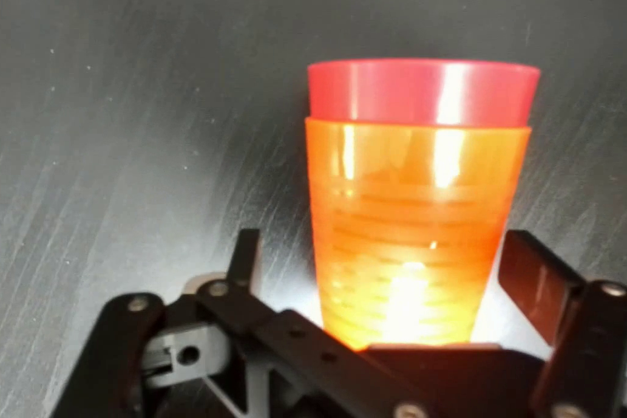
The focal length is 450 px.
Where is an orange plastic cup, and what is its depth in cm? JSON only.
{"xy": [412, 183], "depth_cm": 12.8}
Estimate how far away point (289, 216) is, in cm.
19.9
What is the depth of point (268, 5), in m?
0.190
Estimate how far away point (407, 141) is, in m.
0.124
